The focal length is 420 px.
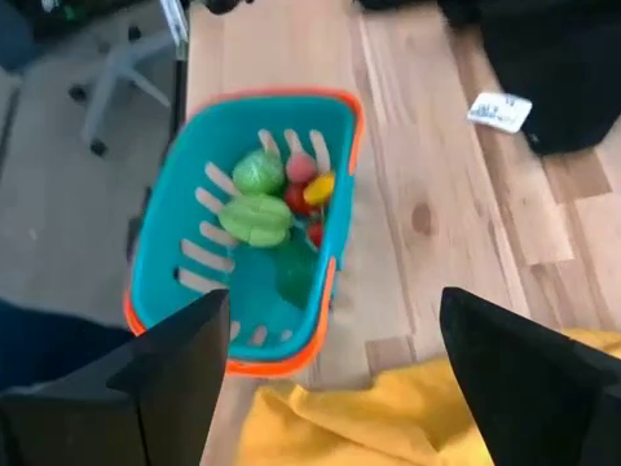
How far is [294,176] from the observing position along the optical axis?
0.41 m

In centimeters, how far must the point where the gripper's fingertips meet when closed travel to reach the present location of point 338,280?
27.9

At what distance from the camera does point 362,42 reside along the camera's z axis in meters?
0.48

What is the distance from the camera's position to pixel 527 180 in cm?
37.4

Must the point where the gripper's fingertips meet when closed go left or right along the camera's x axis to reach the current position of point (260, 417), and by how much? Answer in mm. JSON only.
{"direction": "left", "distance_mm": 49}

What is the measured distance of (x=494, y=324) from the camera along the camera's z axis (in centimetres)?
8.2

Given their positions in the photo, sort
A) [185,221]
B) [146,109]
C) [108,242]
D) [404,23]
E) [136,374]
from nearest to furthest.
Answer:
1. [136,374]
2. [185,221]
3. [404,23]
4. [108,242]
5. [146,109]

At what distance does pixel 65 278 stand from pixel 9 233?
0.43 m

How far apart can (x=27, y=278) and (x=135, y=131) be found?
2.420 feet

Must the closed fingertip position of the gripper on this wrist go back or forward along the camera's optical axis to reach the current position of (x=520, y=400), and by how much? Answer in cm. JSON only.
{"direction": "back", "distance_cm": 3.5}

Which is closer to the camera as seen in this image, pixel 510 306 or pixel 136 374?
pixel 136 374

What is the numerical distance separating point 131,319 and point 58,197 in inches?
67.56

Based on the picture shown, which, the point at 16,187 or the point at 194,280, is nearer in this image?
the point at 194,280

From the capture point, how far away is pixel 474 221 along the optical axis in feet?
1.22

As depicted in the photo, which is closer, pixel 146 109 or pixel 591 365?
pixel 591 365

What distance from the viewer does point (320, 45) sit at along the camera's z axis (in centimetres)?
50.2

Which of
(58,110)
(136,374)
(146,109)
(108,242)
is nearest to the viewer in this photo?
(136,374)

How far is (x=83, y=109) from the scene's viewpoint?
74.80 inches

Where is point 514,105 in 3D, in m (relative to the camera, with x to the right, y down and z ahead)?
(0.193, -0.121, 0.400)

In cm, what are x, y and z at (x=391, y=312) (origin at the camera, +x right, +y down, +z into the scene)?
(7.0, 6.9, 36.3)

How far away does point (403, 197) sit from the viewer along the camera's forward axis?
15.75 inches

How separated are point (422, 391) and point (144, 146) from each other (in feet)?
5.46

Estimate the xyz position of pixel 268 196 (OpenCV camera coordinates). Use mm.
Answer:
(-42, -37, 417)

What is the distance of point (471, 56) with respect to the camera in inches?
17.26

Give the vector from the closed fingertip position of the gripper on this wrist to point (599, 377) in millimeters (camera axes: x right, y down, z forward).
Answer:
(35, 2, -48)

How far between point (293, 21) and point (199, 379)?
538 mm

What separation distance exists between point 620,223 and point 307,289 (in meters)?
0.26
